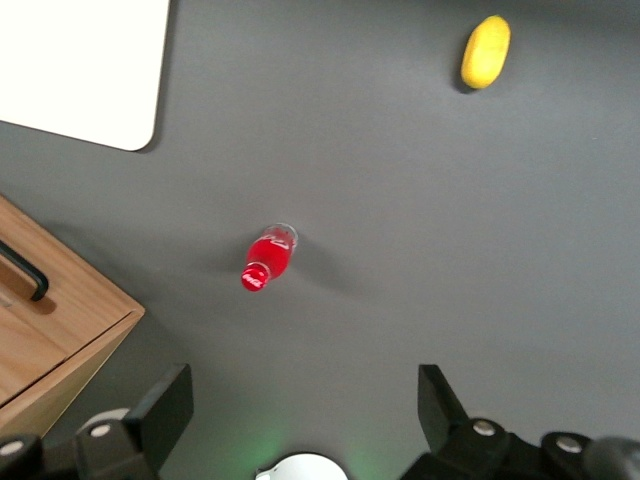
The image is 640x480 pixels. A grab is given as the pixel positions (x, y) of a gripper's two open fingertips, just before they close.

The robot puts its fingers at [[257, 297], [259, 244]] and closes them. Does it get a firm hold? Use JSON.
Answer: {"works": true}

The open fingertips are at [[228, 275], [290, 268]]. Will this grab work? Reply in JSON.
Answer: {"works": true}

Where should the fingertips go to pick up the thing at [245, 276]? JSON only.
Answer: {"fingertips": [[239, 260], [278, 281]]}

